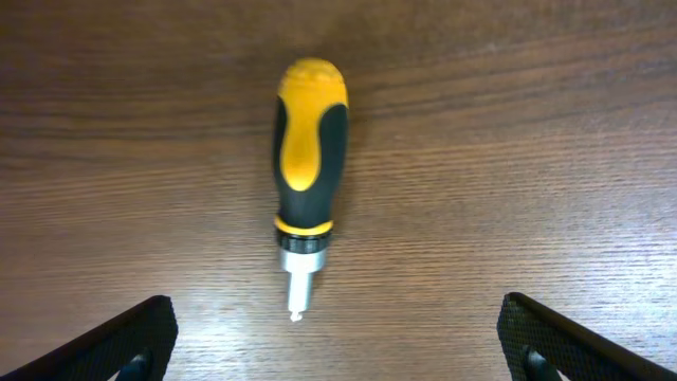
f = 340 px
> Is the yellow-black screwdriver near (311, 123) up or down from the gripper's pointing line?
up
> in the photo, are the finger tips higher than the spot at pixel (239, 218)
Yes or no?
no
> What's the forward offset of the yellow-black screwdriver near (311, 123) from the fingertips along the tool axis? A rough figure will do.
5 cm
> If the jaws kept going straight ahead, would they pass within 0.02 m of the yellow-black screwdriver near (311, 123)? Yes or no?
no
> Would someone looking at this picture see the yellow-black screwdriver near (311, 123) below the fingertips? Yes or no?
no
